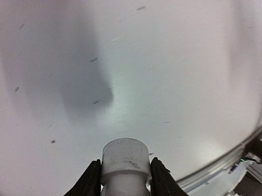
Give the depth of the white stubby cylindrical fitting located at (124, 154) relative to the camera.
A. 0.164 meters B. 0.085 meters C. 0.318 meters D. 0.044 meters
B

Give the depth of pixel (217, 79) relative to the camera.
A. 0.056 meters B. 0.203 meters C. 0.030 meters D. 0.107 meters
B

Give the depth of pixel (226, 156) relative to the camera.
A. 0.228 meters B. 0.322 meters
B

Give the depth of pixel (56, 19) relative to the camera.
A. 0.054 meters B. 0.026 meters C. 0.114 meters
C

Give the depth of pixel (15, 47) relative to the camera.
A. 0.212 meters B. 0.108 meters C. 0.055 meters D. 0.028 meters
B

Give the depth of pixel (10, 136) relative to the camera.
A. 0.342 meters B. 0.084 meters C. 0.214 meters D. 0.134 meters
D

